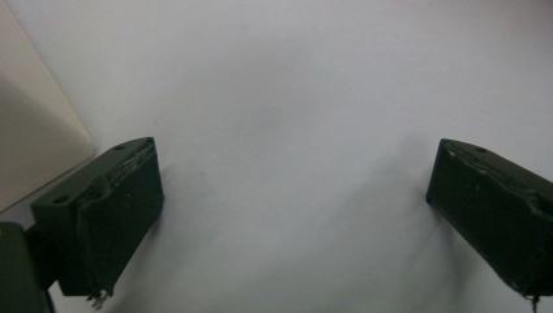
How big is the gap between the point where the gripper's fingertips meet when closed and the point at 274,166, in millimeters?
11

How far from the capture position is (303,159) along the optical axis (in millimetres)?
104

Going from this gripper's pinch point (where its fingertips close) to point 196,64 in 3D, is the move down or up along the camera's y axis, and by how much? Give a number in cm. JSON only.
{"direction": "up", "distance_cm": 3.4}

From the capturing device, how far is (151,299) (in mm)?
84

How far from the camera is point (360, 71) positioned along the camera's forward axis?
0.12m

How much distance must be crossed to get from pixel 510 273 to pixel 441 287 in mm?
33

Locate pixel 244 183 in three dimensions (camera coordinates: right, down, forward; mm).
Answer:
(-11, 9, 99)

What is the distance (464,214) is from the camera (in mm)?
72

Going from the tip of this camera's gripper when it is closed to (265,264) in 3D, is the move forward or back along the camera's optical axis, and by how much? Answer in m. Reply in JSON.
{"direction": "back", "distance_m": 0.019}

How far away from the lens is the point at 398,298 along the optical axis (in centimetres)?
8.6

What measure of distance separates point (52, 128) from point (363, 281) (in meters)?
0.10

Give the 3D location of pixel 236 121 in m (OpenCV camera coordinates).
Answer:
(-0.015, -0.013, 0.109)

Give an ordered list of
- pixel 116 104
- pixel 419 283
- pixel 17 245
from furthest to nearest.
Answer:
pixel 116 104
pixel 419 283
pixel 17 245

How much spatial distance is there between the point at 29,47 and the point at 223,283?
0.393 feet

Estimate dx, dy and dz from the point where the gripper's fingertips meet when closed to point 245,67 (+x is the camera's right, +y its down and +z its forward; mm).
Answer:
(-18, -33, 12)

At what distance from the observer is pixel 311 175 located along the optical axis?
0.10 metres

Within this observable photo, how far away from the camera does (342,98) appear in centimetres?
11.5

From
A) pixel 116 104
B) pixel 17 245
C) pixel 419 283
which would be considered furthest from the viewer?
pixel 116 104

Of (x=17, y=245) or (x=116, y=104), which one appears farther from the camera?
(x=116, y=104)

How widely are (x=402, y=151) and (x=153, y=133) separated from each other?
0.308ft

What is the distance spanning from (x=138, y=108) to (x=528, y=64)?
0.557 ft

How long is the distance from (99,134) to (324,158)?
84mm

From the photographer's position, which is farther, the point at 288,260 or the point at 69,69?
the point at 69,69

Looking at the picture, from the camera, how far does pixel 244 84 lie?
4.58 inches

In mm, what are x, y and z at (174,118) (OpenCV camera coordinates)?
(-39, -15, 109)

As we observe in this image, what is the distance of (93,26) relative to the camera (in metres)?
0.12
